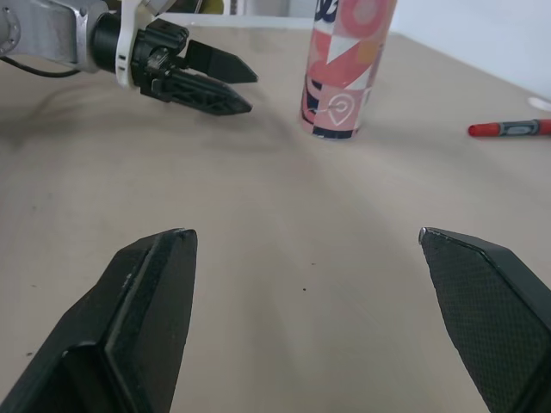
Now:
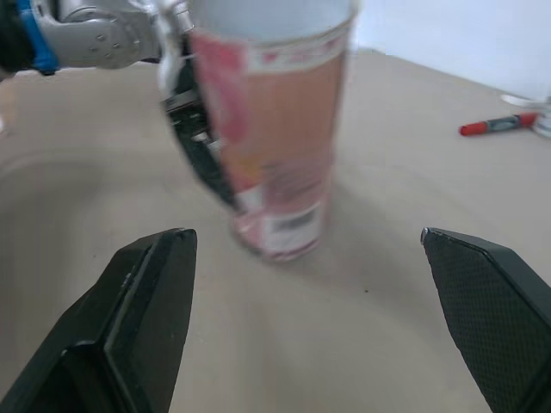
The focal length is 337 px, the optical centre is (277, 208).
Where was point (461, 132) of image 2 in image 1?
[470, 133]
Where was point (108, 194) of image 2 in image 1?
[63, 152]
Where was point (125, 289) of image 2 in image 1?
on the gripper
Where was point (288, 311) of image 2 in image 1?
[206, 302]
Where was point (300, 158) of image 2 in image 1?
moved
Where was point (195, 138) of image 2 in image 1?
moved
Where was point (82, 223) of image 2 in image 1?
[24, 179]
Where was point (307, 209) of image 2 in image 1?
moved
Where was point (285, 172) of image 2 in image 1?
moved
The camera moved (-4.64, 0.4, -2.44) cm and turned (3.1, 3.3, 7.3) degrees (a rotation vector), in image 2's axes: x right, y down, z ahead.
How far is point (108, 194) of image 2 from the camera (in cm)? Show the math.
Same point in image 1: (63, 152)
Lens distortion: small
Corrected for the turn = (63, 152) rotated by (-3.1, -3.3, -7.3) degrees = (32, 198)
Disparity in x = 32 − 108 = -76 px
Pixels from centre = 32 − 277 = -245 px
Depth = (focal length × move right − pixels from centre × move ahead) ÷ disparity = (337 × (-4.64) − (-245) × (-2.44)) ÷ (-76) = (-1563.68 − 597.8) ÷ (-76) = -2161.48 ÷ (-76) = 28.4 cm
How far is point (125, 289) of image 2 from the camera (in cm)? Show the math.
Same point in image 1: it moves with the camera, so can't triangulate
Depth ≈ 6.1 cm
